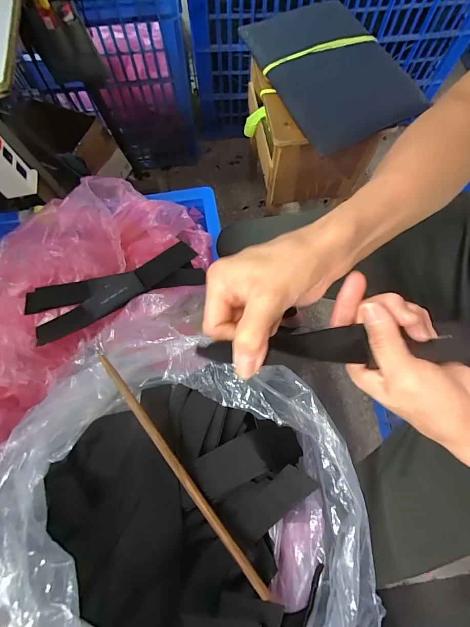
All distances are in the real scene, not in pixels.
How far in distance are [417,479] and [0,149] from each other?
656 mm

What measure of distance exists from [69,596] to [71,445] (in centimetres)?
16.3

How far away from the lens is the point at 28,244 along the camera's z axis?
0.541m

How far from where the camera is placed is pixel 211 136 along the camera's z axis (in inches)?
45.17

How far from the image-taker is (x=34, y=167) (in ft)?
1.673

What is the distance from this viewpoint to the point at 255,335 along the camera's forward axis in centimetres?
20.7

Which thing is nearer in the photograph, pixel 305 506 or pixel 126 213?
pixel 305 506

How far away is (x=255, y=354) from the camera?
8.38 inches

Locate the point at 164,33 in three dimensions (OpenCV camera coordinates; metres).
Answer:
(-0.166, -0.657, 0.760)

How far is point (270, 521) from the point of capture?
1.299 feet

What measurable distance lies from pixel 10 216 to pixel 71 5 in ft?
1.411

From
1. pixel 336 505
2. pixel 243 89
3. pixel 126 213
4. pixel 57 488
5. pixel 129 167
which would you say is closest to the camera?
pixel 336 505

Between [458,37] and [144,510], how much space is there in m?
1.372

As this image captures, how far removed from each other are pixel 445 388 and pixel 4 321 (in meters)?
0.605

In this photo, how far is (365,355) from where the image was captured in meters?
0.229

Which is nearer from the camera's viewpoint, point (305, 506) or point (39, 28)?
point (305, 506)

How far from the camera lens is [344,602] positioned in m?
0.299

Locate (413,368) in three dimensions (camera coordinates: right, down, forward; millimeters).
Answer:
(116, 36, 212)

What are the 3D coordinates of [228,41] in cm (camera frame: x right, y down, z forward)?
(-1.9, -73.5, 87.8)

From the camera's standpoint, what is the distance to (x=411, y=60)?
3.197 ft

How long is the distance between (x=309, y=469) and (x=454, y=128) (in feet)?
1.237

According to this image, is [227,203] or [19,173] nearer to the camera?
[19,173]

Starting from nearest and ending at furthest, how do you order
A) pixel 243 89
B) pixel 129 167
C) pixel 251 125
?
pixel 251 125 → pixel 129 167 → pixel 243 89
